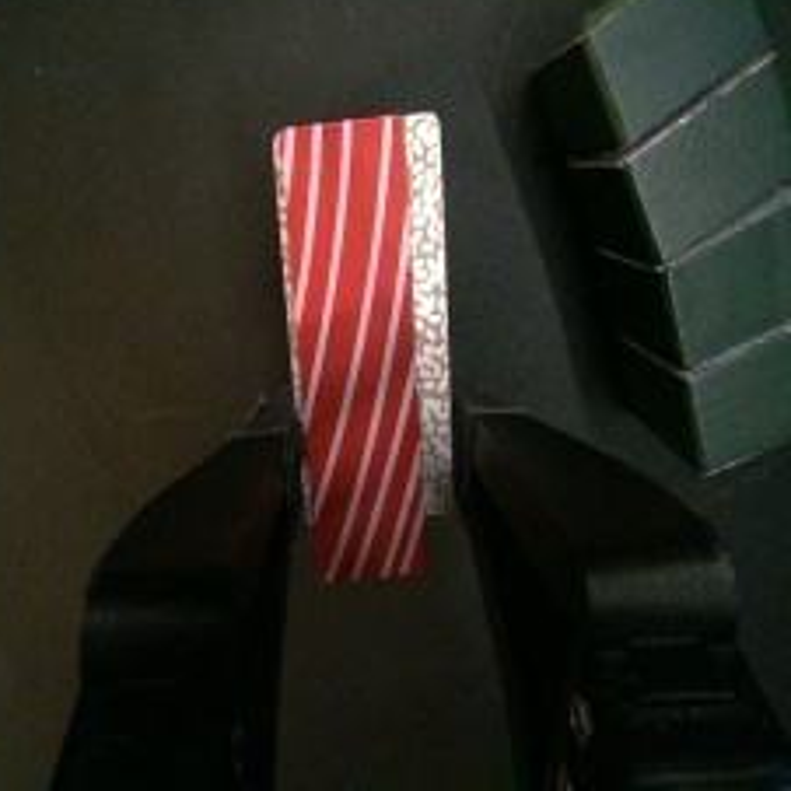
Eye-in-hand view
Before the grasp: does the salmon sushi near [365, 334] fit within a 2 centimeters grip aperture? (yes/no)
no
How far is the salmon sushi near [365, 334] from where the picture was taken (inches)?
approx. 4.6 inches
